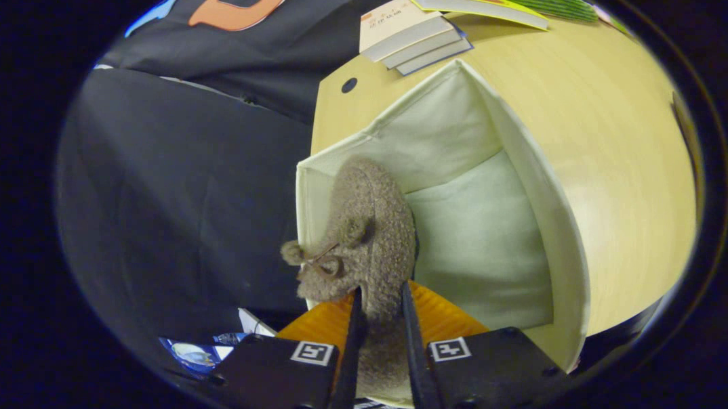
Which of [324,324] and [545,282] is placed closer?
[324,324]

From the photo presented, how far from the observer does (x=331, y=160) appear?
217 mm

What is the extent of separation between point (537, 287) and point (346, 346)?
246 mm

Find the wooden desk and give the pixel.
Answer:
(614, 151)

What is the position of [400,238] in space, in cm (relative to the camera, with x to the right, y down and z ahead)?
(2.4, 2.5, 14.0)

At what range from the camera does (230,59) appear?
51.0 centimetres

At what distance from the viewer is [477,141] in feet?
0.680

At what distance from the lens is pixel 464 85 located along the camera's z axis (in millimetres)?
133

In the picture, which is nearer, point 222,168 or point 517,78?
point 517,78

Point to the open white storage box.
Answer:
(546, 219)

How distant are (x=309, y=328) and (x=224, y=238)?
2.602 feet

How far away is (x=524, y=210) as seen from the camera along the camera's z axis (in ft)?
0.710

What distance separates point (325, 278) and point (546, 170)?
15.2 cm

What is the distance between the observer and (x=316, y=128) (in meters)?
0.579

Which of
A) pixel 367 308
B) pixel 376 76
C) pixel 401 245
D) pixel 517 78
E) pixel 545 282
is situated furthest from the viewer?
pixel 376 76

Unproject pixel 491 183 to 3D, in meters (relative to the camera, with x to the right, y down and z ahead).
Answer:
(0.161, -0.030, 0.249)

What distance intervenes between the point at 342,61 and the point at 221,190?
2.224 ft

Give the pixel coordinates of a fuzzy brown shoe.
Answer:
(363, 232)

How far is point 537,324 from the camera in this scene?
17.0 cm

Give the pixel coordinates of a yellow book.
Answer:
(472,3)

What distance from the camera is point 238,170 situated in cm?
73.7
